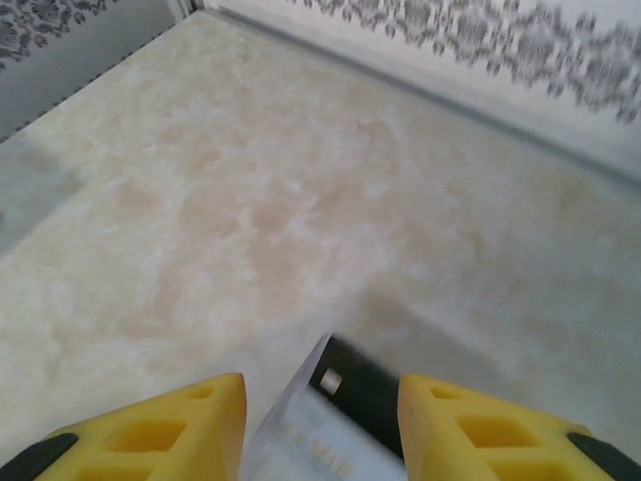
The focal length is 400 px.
[request] What's the left/right, up/down, in/out move that gets the jaws onto the grey credit card? Don't use digits.
[reply] Right one centimetre / down twelve centimetres / forward eight centimetres.
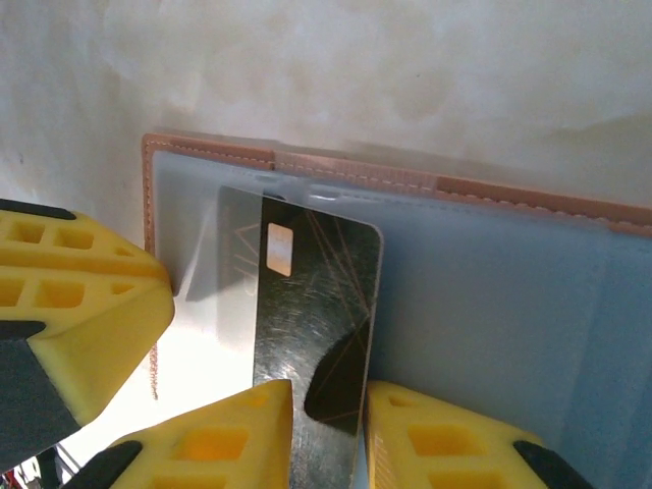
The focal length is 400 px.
[request] What's the left/right, up/down, in/out move that gets the jaws onto the card holder at (514,313)? Don't use digits.
[reply] Right three centimetres / up three centimetres / back one centimetre.
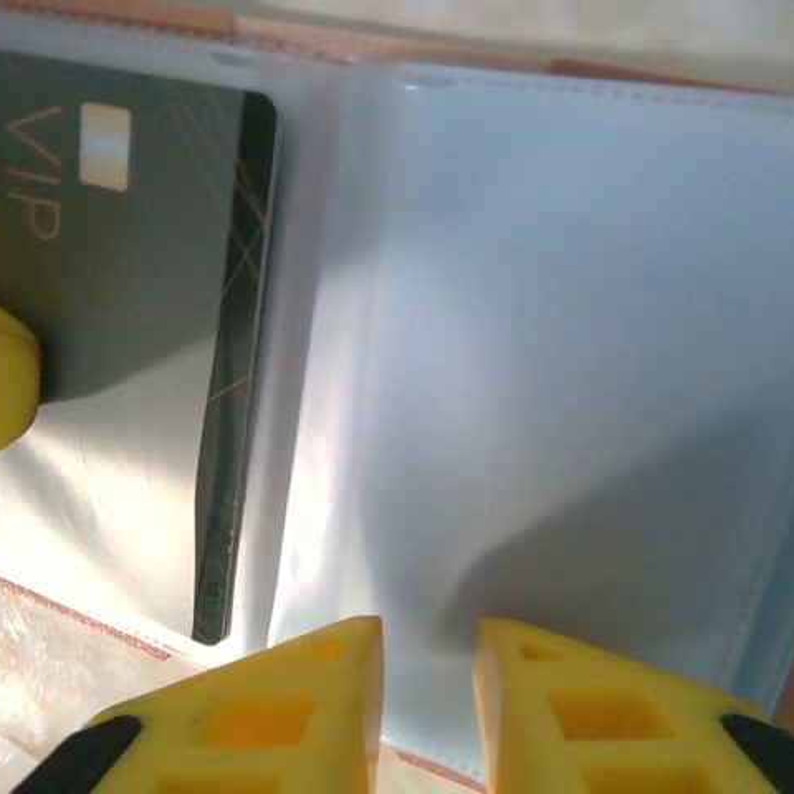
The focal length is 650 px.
[request] What's the left/right, up/down, in/out move that gets the jaws onto the grey VIP credit card? Don't use digits.
[reply] Left five centimetres / up six centimetres / forward three centimetres.
